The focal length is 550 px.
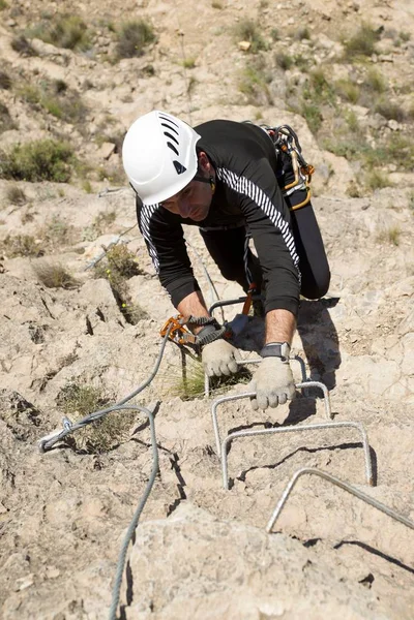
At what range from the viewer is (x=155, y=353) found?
144 inches

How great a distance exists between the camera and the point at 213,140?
3332 millimetres

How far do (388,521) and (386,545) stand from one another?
8 cm

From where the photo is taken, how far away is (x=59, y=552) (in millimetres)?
2055

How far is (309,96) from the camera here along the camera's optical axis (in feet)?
31.2

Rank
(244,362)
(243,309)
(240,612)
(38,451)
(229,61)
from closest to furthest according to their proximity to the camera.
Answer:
(240,612) → (38,451) → (244,362) → (243,309) → (229,61)

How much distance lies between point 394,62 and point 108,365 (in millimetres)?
9413

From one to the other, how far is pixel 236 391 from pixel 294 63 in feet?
28.7

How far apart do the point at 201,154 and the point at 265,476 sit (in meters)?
1.78

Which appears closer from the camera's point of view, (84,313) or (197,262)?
(84,313)

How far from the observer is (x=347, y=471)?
7.80ft

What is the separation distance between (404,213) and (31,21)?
962 cm

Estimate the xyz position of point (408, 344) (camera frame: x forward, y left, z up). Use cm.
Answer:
(342, -126, -22)

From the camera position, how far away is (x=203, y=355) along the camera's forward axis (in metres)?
3.39

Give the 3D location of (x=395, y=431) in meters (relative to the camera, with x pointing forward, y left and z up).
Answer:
(2.53, -0.87, -0.56)

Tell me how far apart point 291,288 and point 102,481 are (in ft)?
4.57

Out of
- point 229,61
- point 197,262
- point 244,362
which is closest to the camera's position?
point 244,362

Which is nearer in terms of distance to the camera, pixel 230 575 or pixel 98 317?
pixel 230 575

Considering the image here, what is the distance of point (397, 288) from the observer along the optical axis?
3.87 metres

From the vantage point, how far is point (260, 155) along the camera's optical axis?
10.9ft

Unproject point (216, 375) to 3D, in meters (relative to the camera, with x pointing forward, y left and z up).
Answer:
(3.32, -0.06, -0.40)

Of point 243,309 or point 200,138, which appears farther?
point 243,309

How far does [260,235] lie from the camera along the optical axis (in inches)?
124
